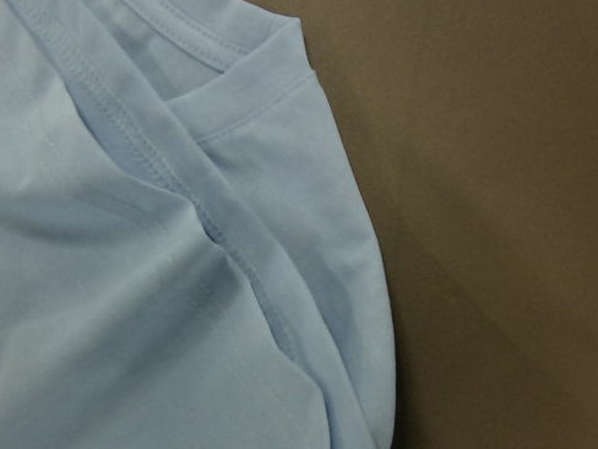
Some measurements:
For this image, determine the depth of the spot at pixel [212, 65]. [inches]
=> about 7.7 in
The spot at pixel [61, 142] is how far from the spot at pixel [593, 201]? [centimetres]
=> about 17.5 cm
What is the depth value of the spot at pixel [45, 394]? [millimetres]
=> about 189 mm
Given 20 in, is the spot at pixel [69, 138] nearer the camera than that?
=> yes
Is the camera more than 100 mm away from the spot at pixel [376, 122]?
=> yes
